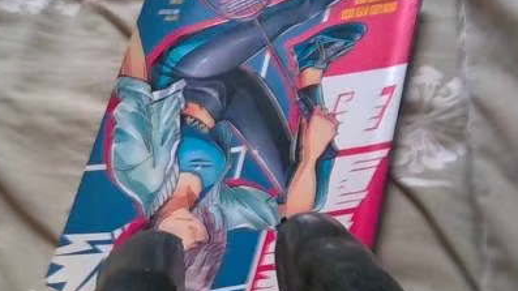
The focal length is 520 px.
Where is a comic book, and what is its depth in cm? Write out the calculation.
Pixel: (251, 115)
Endpoints: (112, 97), (386, 179)
Size in pixels = √((386 - 112)² + (179 - 97)²) = 286 px
True size ≈ 14.8 cm
Distance = focal length · true size / size in pixels = 520 · 14.8 / 286 = 26.9 cm
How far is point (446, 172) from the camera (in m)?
0.256
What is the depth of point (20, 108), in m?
0.301
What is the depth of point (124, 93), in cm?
28.2
